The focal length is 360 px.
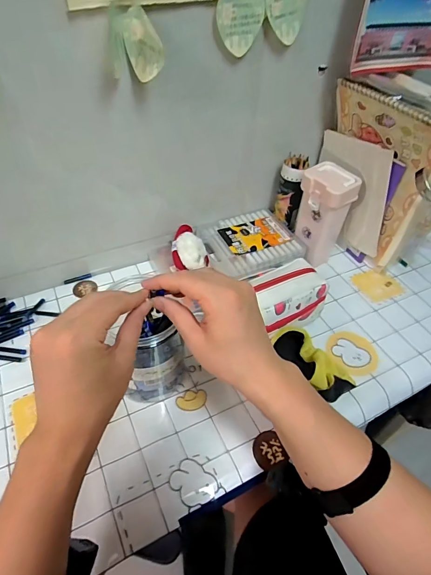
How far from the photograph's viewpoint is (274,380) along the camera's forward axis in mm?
320

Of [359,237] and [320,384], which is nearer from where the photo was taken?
[320,384]

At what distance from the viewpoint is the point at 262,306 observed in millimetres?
501

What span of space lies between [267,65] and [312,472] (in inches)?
21.63

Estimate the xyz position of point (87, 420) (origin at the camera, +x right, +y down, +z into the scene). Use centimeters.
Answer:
(-9.9, 10.3, 27.5)

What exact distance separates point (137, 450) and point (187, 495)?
0.080 metres

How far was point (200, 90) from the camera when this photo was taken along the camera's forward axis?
1.697 feet

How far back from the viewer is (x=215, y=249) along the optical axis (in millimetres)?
654

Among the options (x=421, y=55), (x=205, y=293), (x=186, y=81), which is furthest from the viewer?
(x=421, y=55)

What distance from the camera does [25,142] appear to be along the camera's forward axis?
466 mm

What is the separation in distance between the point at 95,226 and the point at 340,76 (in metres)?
0.469

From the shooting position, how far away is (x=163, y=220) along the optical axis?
0.653 m

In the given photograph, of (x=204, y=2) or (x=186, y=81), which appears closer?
(x=204, y=2)

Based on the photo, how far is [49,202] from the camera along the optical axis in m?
0.546

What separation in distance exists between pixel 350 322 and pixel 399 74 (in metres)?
0.434

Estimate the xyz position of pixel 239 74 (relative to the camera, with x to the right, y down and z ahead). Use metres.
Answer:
(0.035, -0.314, 0.526)

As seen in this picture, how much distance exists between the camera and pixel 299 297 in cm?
52.6

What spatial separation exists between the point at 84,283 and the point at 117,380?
0.368 m

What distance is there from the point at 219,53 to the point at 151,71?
0.382 ft

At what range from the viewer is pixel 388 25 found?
0.536m

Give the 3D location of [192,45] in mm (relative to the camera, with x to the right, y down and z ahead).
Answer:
(-30, -316, 465)

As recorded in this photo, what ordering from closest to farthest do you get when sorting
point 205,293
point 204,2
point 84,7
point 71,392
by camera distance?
point 71,392 → point 205,293 → point 84,7 → point 204,2

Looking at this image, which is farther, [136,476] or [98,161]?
[98,161]
